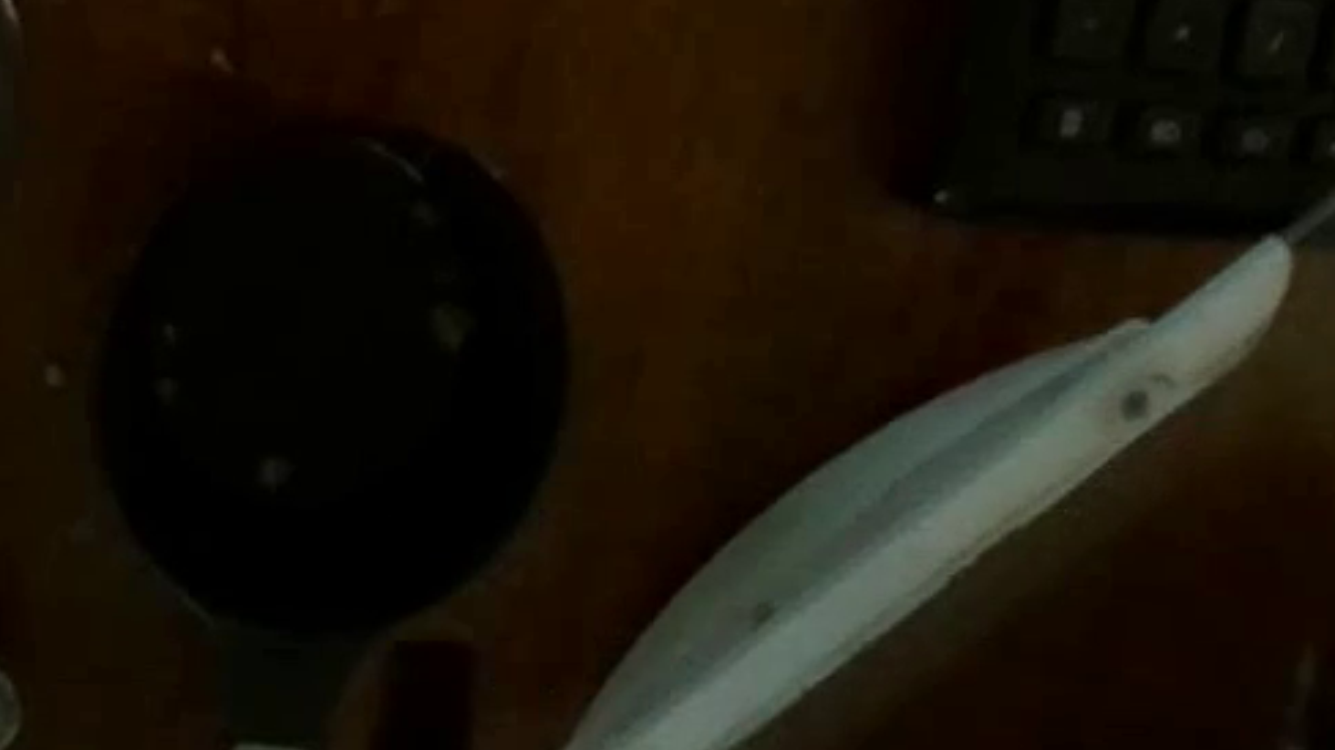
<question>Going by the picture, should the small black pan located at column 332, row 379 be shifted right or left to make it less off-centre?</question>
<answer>right</answer>
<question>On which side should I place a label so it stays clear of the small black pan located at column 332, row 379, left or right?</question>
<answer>right</answer>
